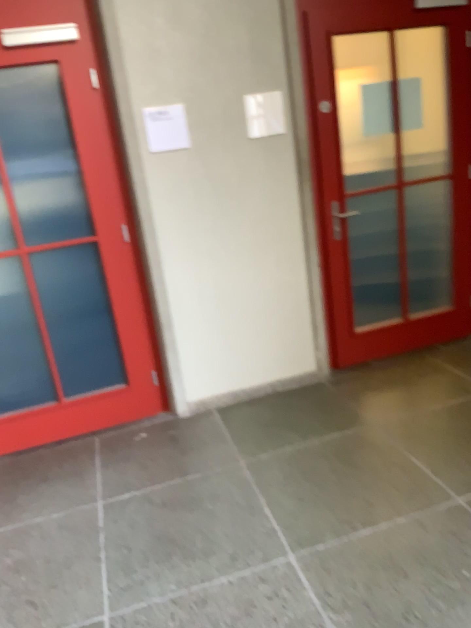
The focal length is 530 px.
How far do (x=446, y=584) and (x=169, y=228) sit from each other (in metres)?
2.04

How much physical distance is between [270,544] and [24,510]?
1193mm

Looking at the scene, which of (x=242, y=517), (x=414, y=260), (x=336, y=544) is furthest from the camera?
(x=414, y=260)

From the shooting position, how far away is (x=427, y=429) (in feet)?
8.75

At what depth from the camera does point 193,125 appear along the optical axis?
2775 millimetres

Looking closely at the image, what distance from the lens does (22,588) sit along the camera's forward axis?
202 centimetres

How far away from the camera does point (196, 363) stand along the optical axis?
3.12 meters

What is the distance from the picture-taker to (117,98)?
8.71 ft

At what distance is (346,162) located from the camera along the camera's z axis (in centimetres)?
314

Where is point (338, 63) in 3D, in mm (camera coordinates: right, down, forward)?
(568, -1381, 2963)

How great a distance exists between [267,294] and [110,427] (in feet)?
3.95

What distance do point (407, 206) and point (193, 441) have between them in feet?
6.32

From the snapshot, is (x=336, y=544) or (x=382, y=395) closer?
(x=336, y=544)

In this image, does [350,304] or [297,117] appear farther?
[350,304]

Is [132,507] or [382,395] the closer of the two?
[132,507]

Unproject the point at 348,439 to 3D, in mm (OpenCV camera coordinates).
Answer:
(564, 640, 2686)

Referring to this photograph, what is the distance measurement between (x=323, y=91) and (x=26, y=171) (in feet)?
5.42

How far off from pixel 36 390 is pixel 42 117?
56.3 inches

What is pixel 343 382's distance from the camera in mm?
3303

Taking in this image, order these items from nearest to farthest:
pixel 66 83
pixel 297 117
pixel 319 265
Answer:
pixel 66 83 → pixel 297 117 → pixel 319 265

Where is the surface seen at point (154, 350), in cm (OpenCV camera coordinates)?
(-48, 23, 311)

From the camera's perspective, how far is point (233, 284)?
306 centimetres

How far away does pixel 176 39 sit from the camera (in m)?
2.65
